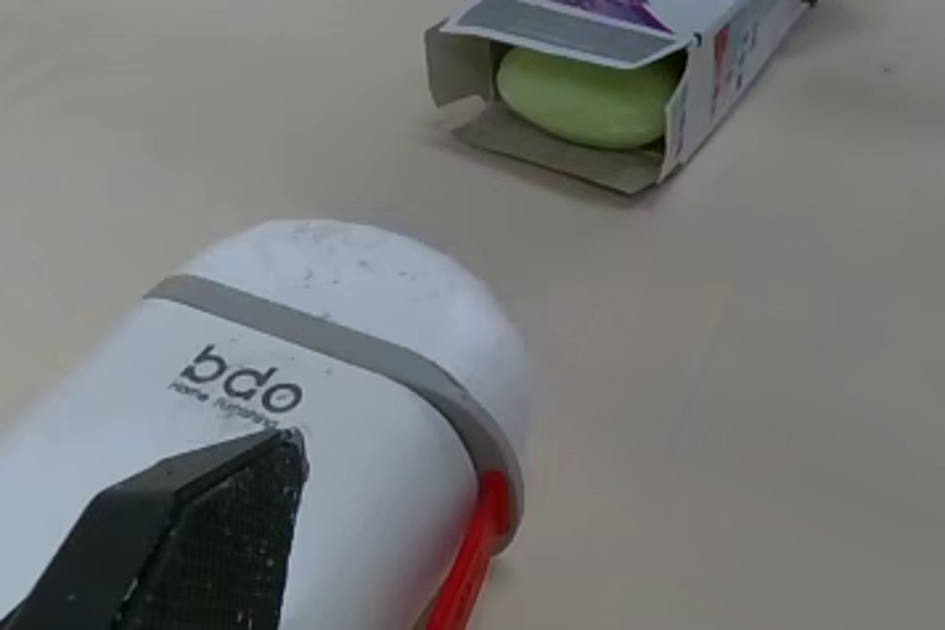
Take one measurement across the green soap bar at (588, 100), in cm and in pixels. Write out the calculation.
Physical span ≈ 4.2 cm
Endpoints: (502, 94), (666, 106)
Span in the image = √((666 − 502)² + (106 − 94)²) = 164 px
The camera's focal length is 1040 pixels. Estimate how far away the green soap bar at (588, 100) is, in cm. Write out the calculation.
Depth = focal length × physical span / span in the image = 1040 × 4.2 / 164 = 26.6 cm
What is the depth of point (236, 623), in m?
0.084
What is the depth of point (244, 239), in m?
0.175
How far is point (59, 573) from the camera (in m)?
0.068
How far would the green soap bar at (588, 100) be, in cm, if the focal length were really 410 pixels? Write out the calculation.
Depth = focal length × physical span / span in the image = 410 × 4.2 / 164 = 10.5 cm
